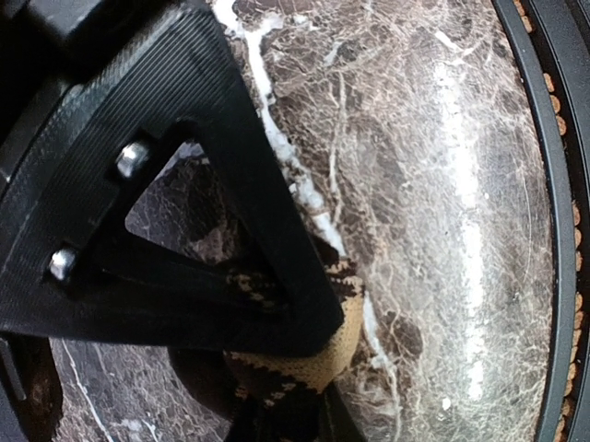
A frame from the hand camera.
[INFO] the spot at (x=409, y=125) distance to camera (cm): 9.8
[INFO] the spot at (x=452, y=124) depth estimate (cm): 9.3
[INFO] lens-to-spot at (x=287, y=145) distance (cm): 10.9
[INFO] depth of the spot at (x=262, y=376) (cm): 7.5
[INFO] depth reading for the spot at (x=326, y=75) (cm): 10.5
